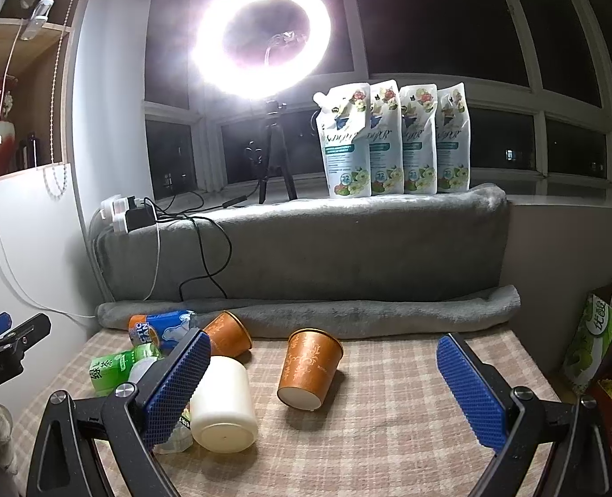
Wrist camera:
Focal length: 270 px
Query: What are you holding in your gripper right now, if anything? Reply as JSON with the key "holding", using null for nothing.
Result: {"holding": null}
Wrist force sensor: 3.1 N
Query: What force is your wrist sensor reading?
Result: My wrist force sensor reads 3.1 N.
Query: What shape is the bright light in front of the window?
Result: A ring
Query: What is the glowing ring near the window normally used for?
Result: Lighting photos or videos
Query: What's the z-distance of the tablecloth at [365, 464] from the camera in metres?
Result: 0.203
